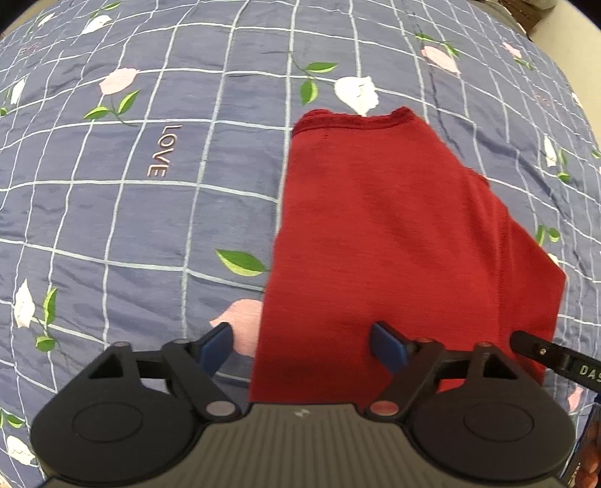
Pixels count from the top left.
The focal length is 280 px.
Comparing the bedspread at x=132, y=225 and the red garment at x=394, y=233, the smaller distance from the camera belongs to the red garment.
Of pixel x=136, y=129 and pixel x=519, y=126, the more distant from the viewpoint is pixel x=519, y=126.
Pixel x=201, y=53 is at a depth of twenty-two centimetres.
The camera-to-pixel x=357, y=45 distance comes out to twenty-four centimetres.
